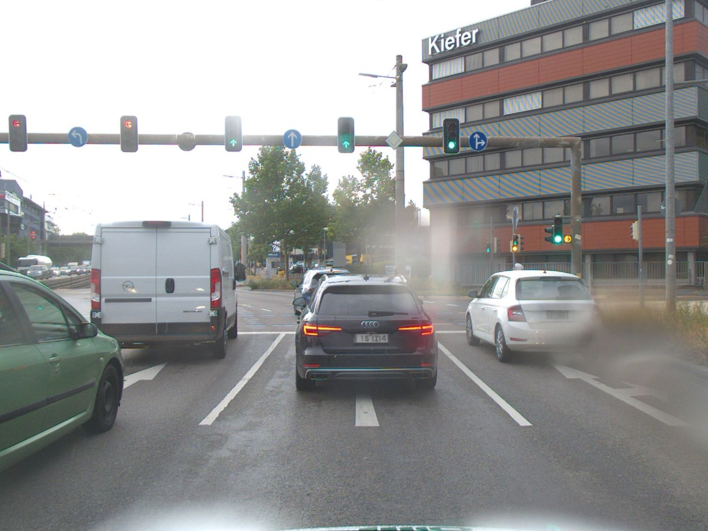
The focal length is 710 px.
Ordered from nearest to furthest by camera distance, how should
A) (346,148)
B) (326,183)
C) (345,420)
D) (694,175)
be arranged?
(345,420) → (346,148) → (694,175) → (326,183)

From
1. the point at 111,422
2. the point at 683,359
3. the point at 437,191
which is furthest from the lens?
the point at 437,191

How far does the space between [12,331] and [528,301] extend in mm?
8000

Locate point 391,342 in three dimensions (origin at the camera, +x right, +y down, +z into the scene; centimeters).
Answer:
(42, 82, 805)

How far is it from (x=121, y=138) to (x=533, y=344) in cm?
1529

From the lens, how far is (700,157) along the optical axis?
45113 mm

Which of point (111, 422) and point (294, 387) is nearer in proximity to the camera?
point (111, 422)

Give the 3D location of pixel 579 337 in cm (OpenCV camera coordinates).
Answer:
(350, 107, 1099)

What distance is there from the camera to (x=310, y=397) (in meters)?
8.18

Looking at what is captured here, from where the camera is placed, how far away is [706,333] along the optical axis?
1059cm

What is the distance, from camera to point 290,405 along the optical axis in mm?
7995

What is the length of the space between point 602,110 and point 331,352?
46380 mm

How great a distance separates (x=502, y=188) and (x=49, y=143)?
39.7 m

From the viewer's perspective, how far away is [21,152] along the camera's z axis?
2178cm

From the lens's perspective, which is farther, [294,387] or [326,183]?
[326,183]

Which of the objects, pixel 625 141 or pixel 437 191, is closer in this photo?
pixel 625 141

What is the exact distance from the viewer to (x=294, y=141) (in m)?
22.1

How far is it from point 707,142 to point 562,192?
43.6ft

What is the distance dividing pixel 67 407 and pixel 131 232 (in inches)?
232

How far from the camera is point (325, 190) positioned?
5469cm

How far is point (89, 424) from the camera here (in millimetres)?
6149

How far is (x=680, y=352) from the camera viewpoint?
11436 millimetres

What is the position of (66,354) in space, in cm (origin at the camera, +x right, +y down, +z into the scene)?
(-224, 66, 566)
